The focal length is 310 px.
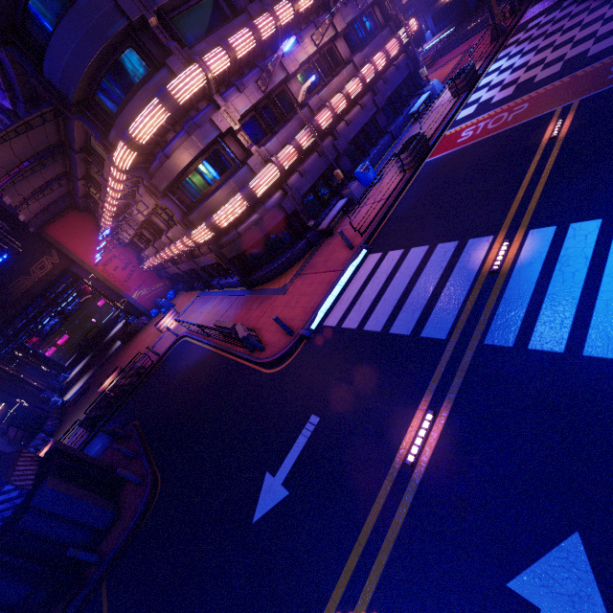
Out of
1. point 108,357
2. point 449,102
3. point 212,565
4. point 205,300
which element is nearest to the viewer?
point 212,565

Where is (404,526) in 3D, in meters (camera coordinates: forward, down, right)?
(5.43, 3.89, 1.74)

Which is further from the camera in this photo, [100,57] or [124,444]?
[124,444]

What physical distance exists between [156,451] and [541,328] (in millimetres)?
14316

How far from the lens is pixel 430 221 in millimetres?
11609

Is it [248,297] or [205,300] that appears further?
[205,300]

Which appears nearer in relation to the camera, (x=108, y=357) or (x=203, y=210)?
(x=203, y=210)

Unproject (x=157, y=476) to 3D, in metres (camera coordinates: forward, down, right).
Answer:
(11.70, 6.49, -5.68)

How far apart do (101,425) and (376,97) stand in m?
27.5

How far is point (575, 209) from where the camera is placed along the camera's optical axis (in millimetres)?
7730

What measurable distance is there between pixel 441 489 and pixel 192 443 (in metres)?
9.36

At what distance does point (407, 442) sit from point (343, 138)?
56.5 feet

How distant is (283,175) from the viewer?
15148 millimetres

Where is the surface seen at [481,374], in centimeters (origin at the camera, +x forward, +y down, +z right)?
(641, 141, 365)

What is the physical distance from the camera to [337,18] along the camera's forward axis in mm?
17531

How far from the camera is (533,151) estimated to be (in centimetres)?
1048

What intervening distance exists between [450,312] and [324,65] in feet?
57.7

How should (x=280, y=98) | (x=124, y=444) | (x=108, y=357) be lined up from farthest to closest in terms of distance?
(x=108, y=357)
(x=280, y=98)
(x=124, y=444)

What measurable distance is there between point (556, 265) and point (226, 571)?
33.9ft

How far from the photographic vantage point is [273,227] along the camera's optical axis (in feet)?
53.0

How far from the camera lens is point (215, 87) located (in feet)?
43.4

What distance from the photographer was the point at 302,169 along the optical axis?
16.4 metres

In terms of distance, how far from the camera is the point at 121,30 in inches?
463
